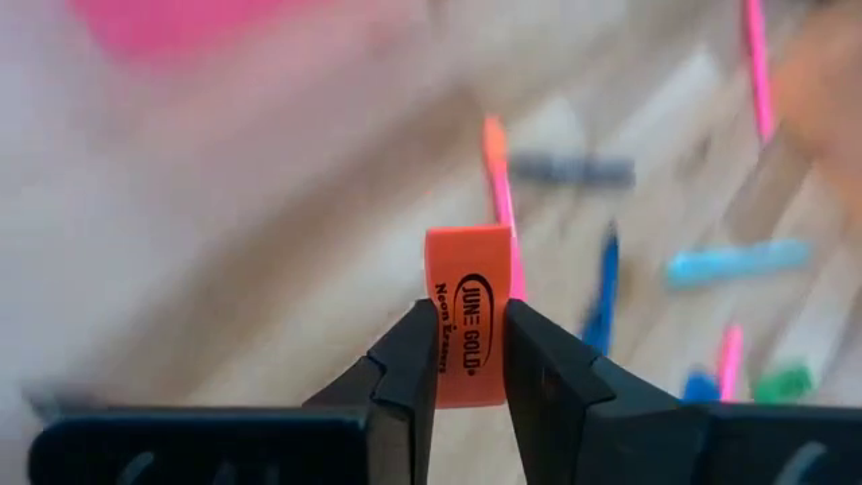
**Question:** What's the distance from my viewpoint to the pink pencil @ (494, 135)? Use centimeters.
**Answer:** around 24.4 centimeters

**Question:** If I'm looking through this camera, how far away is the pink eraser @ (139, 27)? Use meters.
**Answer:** around 0.190 meters

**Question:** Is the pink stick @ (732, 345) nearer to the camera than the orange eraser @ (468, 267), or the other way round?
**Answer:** the orange eraser

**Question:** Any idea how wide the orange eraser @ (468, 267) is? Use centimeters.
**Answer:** around 1.5 centimeters

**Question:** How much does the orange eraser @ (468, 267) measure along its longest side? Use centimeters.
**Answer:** around 4.1 centimeters

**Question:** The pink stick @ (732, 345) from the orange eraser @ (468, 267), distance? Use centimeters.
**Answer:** around 26.1 centimeters

